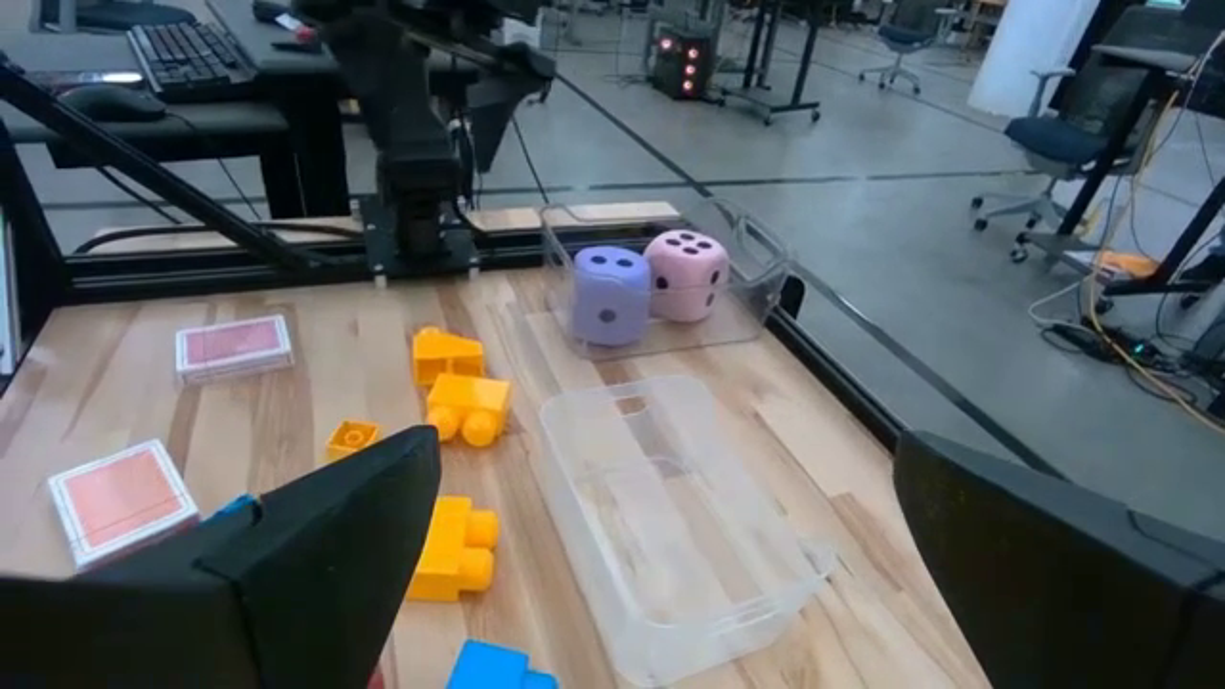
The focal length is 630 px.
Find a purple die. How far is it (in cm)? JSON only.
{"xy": [609, 314], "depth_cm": 64.3}
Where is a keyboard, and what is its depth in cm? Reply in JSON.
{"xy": [198, 69], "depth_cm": 100.6}
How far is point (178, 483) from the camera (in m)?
0.442
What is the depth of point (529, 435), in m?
0.547
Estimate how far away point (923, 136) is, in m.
5.126
